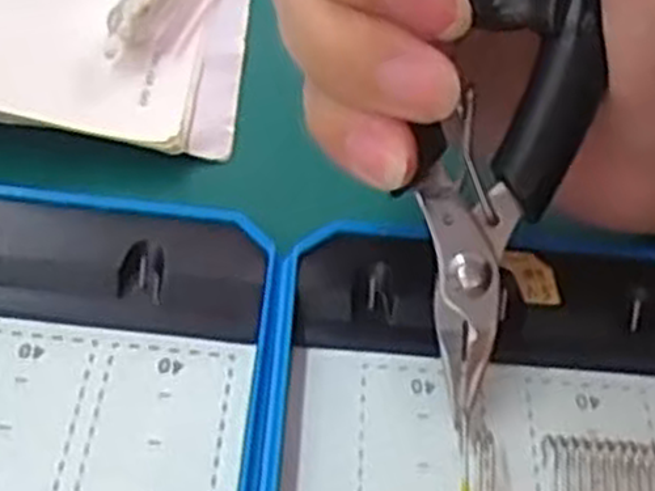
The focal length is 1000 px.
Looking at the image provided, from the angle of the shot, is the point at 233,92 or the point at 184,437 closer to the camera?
the point at 184,437

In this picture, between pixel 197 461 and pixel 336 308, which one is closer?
pixel 197 461

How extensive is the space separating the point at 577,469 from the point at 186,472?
0.219 feet

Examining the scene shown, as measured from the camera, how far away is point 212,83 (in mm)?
252

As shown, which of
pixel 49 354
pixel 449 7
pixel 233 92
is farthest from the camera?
pixel 233 92

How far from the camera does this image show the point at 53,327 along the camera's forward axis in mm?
191

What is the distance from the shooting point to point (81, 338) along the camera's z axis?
190 millimetres

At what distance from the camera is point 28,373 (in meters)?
0.184

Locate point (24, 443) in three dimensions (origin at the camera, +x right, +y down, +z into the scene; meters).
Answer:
(-0.052, 0.034, 0.174)

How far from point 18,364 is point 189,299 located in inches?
1.32

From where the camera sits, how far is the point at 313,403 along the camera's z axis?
187 millimetres

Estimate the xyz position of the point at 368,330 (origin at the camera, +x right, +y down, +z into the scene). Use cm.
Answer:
(0.8, 1.6, 19.6)

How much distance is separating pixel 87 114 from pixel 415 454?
0.359 ft

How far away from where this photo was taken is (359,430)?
0.183 metres

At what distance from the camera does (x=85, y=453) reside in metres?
0.174

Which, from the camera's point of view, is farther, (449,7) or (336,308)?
(336,308)

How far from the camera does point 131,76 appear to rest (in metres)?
0.243

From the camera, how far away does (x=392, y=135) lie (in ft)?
0.552

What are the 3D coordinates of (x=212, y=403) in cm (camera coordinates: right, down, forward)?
(-2.1, 2.9, 18.4)

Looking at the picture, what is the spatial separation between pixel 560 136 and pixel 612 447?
5.5cm

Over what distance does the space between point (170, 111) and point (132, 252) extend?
0.049 meters

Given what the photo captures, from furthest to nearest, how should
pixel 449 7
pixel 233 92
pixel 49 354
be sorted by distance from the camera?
pixel 233 92, pixel 49 354, pixel 449 7
